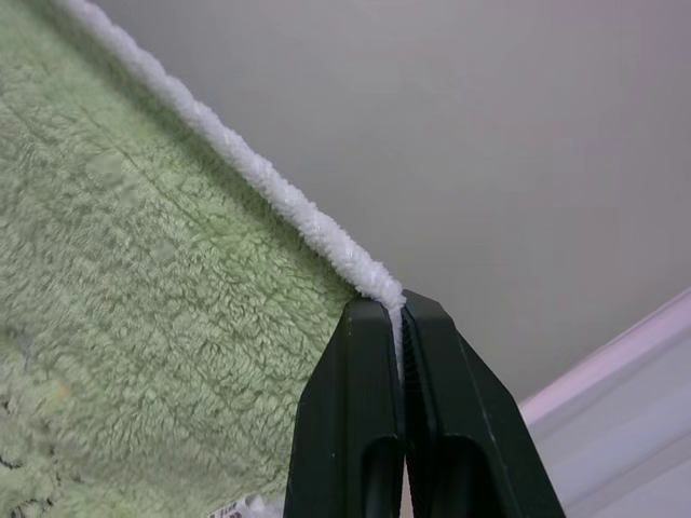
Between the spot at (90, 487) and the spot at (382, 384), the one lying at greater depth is the spot at (90, 487).
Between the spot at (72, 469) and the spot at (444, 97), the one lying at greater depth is the spot at (444, 97).
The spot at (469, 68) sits 53.2 centimeters from the camera.
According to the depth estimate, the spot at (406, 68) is 55.0 centimeters from the camera.
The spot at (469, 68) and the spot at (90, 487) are 56.4 centimeters apart.
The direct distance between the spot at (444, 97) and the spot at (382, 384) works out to 55.1 centimeters.
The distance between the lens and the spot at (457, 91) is 54.5 centimeters.
